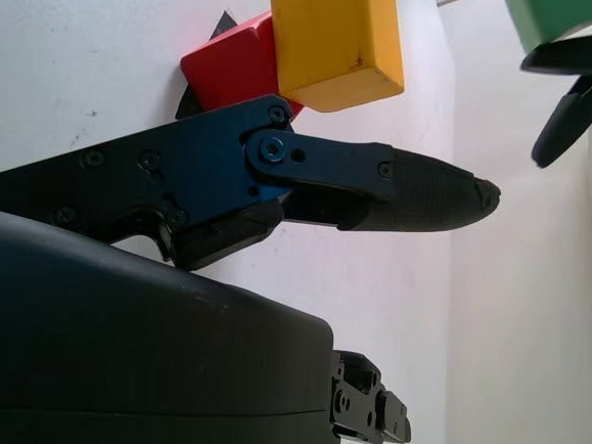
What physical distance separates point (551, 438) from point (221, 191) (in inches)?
26.00

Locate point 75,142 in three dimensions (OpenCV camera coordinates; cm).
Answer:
(-8.3, -3.0, 15.1)

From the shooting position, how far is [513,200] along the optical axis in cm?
73.9

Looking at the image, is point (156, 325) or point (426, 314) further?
point (426, 314)

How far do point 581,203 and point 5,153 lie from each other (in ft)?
2.619

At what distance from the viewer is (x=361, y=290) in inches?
14.02

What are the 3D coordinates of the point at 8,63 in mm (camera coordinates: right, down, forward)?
(-96, -53, 134)

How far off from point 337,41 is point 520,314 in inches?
24.58

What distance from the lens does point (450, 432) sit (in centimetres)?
59.4

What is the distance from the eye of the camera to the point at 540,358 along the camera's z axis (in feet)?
1.951

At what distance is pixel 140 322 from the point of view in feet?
0.194

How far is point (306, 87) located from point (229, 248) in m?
0.110

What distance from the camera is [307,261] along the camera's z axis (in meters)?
0.285

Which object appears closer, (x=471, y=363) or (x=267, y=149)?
(x=267, y=149)

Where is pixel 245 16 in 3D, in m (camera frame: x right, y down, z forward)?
(-0.031, -0.126, 0.247)

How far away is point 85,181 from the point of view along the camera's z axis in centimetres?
7.6

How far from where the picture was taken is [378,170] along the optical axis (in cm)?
9.5

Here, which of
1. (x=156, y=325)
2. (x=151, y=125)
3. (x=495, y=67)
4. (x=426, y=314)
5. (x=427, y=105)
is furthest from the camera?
(x=495, y=67)

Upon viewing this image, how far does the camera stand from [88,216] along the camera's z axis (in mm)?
75

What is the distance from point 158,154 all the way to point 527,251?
73.9 cm

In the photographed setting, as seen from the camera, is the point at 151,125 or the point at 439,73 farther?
the point at 439,73

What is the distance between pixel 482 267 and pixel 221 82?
0.641 m

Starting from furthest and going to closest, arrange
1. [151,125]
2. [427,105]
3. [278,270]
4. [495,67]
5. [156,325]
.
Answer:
[495,67] → [427,105] → [278,270] → [151,125] → [156,325]
